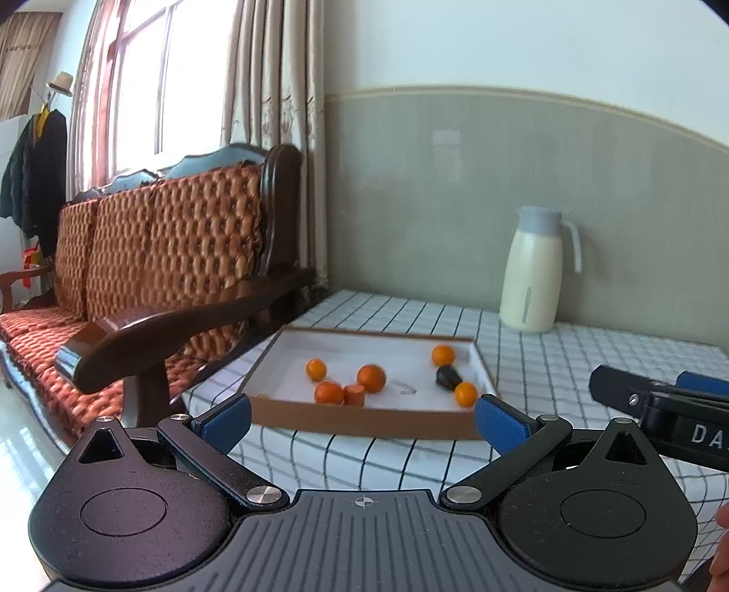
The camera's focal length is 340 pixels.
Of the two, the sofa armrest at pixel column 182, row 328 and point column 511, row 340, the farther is point column 511, row 340.
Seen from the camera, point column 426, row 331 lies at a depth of six hundred ninety-six millimetres.
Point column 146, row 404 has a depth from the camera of four hundred fifty-nine millimetres.
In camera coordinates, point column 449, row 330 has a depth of seven hundred five millimetres.
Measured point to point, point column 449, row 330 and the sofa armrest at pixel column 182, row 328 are five hundred twenty millimetres apart.
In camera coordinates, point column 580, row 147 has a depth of six hundred twenty-five millimetres.
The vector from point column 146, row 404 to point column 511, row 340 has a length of six hundred ninety-eight millimetres.
